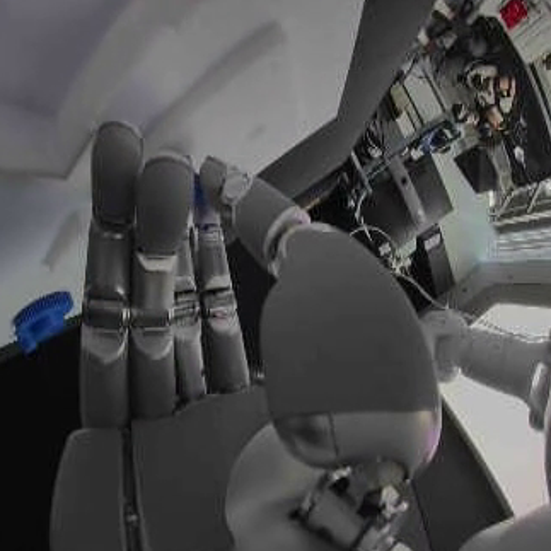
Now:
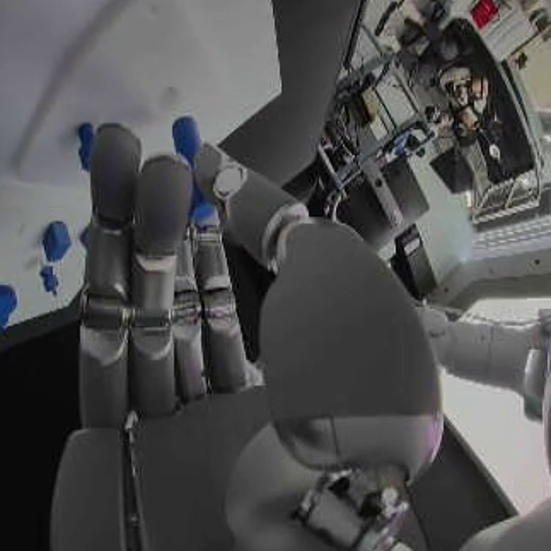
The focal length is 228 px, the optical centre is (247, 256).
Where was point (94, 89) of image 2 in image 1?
[200, 132]
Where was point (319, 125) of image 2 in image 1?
[357, 134]
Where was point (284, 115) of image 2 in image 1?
[333, 132]
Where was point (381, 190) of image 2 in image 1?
[406, 187]
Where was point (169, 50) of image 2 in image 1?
[268, 97]
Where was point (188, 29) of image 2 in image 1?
[287, 81]
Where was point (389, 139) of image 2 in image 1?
[416, 136]
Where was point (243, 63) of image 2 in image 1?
[317, 101]
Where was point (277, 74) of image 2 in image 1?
[338, 104]
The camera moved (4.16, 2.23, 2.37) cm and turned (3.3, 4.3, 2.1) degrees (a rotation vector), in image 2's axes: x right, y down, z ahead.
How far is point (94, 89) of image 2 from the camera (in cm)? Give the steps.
In image 1: (200, 132)
Lens distortion: too large to triangulate
Estimated depth: about 8.6 cm
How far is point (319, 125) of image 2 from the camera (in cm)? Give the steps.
In image 1: (357, 134)
Lens distortion: too large to triangulate
Estimated depth: about 37.1 cm
